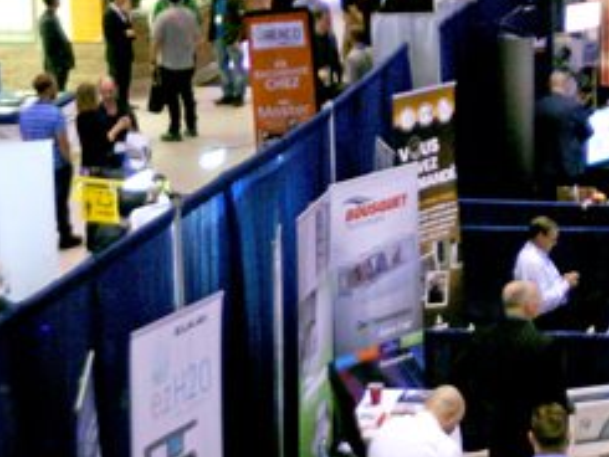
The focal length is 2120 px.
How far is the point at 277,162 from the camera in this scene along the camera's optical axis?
10120 mm

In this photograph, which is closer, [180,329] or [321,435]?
[180,329]

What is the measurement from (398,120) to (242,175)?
3.35 metres

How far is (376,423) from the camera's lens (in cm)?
1029

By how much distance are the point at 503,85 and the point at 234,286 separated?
6570 mm

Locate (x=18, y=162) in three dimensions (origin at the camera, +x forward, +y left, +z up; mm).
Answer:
(12311, 1629, 380)

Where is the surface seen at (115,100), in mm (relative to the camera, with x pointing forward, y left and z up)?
(15940, 1402, 956)

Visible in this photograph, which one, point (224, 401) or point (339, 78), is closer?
point (224, 401)

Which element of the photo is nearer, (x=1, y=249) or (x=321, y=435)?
(x=321, y=435)

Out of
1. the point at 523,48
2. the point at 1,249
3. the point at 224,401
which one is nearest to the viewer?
the point at 224,401

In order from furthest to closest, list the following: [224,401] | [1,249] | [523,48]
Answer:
[523,48] > [1,249] > [224,401]

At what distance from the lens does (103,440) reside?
25.9 ft

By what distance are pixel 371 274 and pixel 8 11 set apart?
58.6ft

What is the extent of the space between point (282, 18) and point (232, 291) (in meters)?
7.48

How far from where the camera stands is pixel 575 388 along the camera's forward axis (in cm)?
1139

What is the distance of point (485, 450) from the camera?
11561 millimetres

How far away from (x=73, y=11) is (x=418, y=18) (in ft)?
44.8

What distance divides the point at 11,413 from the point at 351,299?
4.03m

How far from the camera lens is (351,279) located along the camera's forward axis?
1083cm

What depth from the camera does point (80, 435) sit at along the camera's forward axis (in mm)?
7105

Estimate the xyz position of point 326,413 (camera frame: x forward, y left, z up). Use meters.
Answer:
(10.47, -0.11, -0.91)

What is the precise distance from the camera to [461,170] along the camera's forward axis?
1550cm

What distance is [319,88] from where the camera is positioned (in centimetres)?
1801
